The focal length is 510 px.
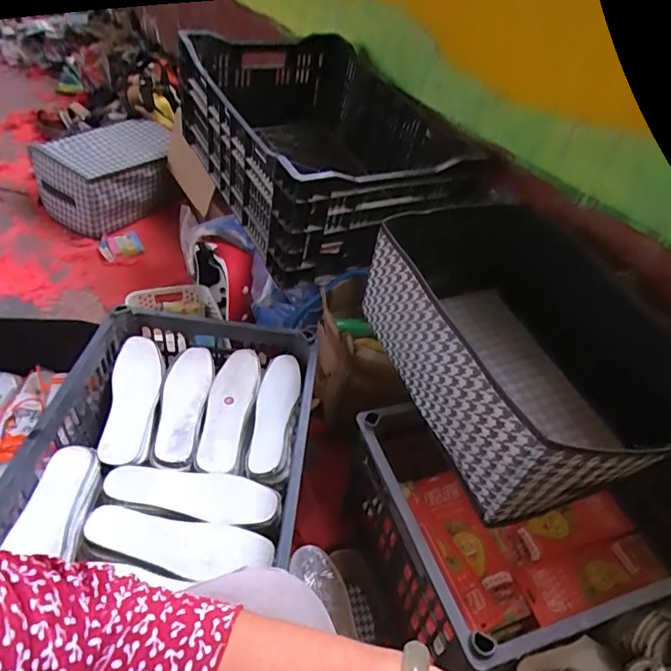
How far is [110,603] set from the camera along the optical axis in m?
0.271

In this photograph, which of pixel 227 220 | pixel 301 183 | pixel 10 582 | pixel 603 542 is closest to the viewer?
pixel 10 582

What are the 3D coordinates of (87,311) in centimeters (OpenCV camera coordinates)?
(-64.0, -6.3, 131.1)

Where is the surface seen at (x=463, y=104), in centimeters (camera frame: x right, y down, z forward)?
(26.2, -47.2, 103.5)

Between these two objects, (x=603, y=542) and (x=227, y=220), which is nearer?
(x=603, y=542)

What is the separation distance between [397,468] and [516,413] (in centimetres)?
34.4

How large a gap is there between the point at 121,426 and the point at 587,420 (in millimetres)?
702

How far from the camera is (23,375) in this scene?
1023mm

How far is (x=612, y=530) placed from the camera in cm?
85.6

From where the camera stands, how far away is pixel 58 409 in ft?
2.198

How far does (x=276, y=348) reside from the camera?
863 mm

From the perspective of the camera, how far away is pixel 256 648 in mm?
262

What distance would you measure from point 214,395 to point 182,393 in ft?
0.160

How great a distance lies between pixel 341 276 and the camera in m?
0.968

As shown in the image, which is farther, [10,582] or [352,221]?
[352,221]

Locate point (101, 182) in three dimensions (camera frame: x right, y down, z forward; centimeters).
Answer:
(-67.1, -43.9, 145.5)

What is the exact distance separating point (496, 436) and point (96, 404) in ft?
2.000

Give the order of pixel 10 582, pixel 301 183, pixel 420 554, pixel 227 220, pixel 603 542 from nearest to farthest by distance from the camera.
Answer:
pixel 10 582
pixel 420 554
pixel 301 183
pixel 603 542
pixel 227 220

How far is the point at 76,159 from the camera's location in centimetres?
166.6

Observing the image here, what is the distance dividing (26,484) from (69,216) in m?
1.171

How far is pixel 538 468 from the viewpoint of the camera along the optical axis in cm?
54.2

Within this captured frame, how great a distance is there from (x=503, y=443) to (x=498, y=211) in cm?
43.7

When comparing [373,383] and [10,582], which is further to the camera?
[373,383]
